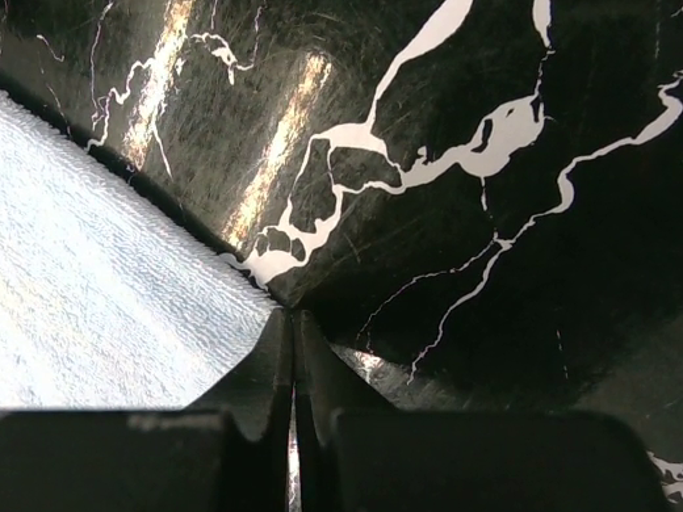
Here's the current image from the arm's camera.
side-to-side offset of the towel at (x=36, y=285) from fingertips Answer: left 0.098 m
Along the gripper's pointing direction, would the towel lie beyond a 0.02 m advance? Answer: yep
